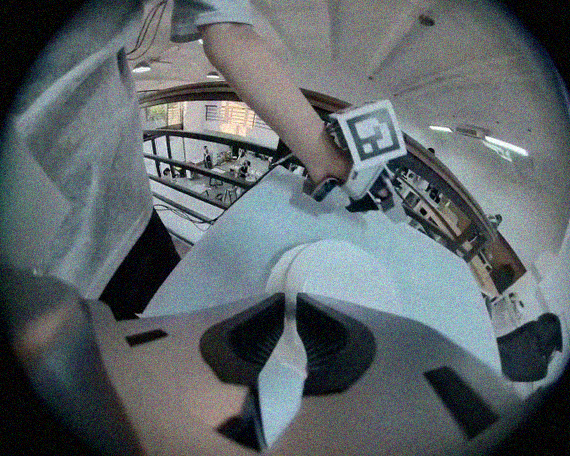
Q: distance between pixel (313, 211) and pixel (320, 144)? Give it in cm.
Approximately 12.5 cm.
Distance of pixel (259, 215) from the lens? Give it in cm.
I'd estimate 20.8 cm.
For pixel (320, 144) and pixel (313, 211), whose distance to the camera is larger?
Pixel (313, 211) is deeper.
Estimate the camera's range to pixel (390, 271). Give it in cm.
It's roughly 19.7 cm from the lens.
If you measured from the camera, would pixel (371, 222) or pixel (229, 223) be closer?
It looks like pixel (229, 223) is nearer.
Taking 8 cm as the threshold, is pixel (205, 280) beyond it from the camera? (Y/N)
Y.
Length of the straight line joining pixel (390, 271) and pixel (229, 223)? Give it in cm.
Somewhere around 27.5 cm.
